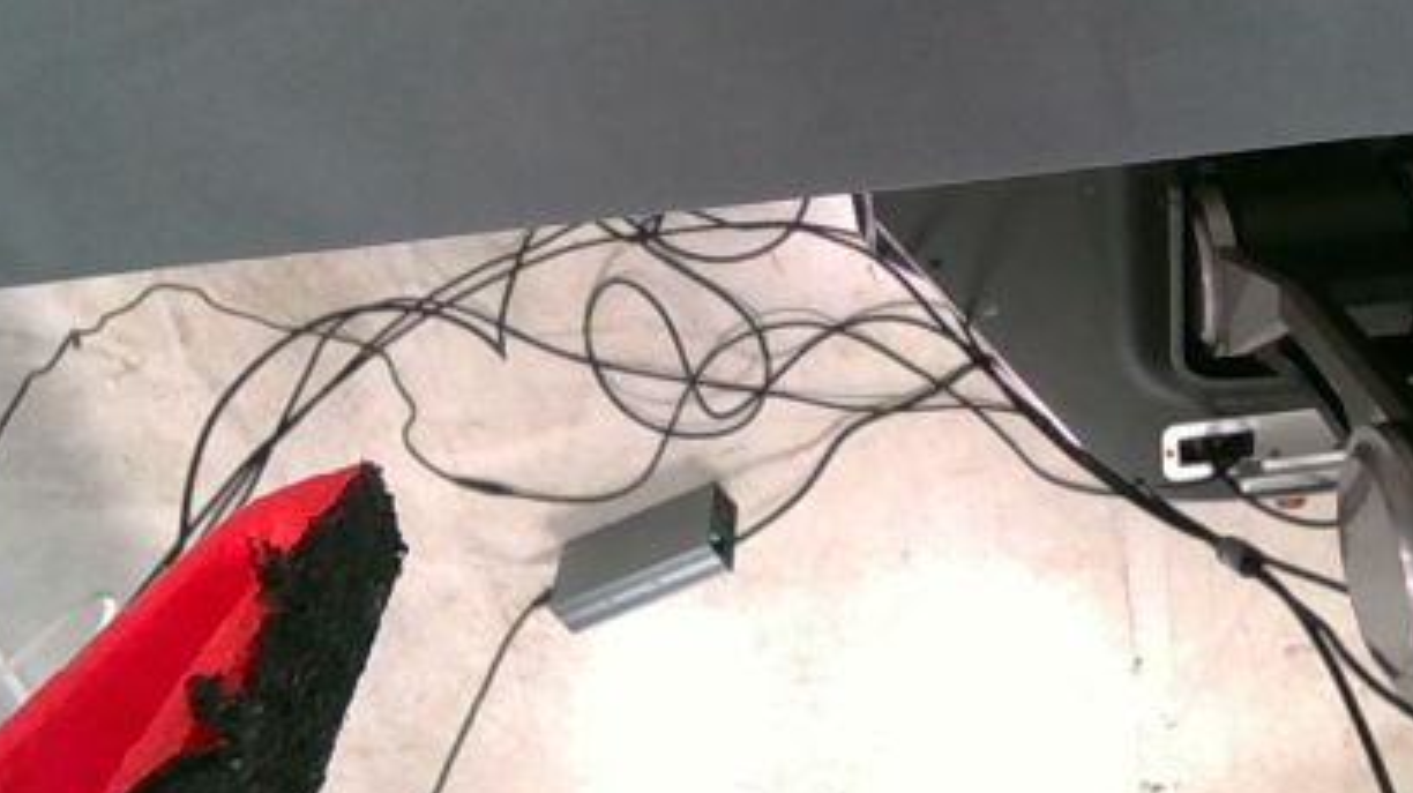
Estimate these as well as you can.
Judging by the image, how wide do you think the small grey box @ (680, 541) is? -> 0.09 m
Please tell me how long the small grey box @ (680, 541) is. -> 0.21 m
Please tell me the depth of the small grey box @ (680, 541) as seen from the camera. -> 1.44 m
